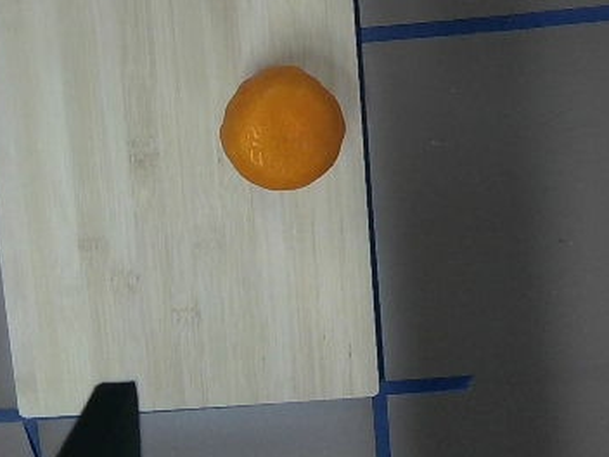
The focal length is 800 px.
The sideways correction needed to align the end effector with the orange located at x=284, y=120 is 3.1 centimeters to the left.
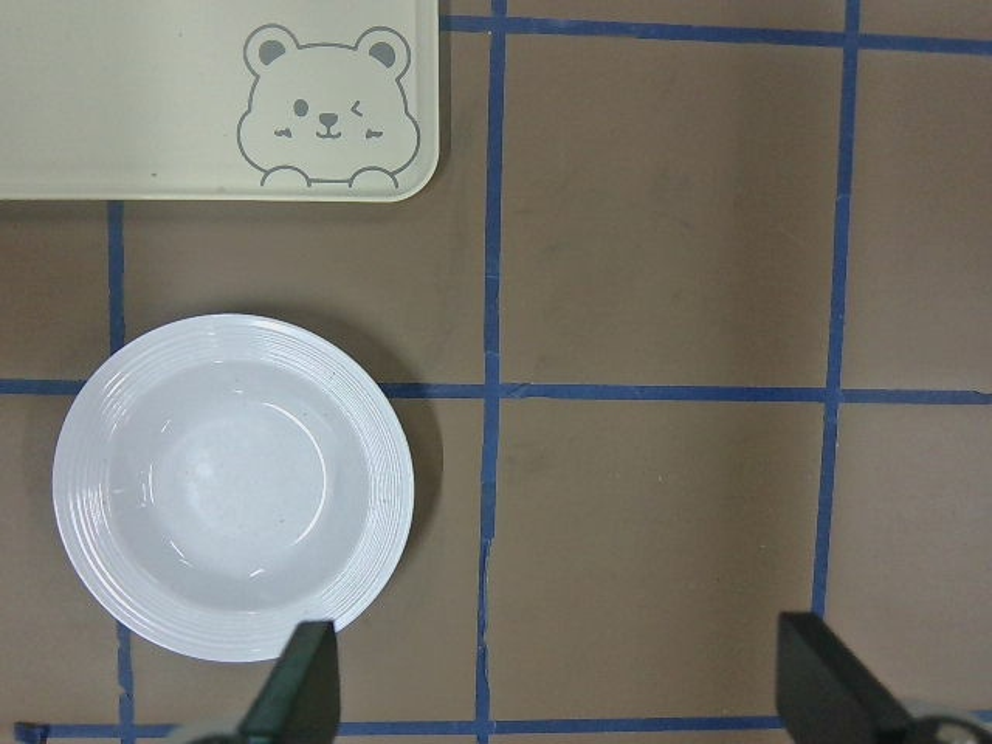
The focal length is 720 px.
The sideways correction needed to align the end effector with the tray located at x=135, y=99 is 24.4 centimeters to the left.
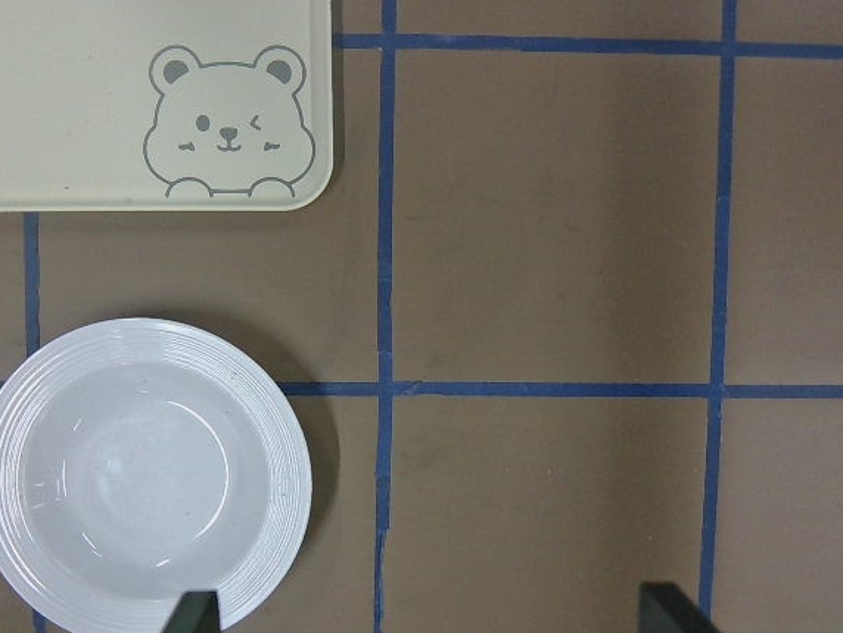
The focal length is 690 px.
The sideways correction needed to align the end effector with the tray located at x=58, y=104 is 22.7 centimeters to the left.
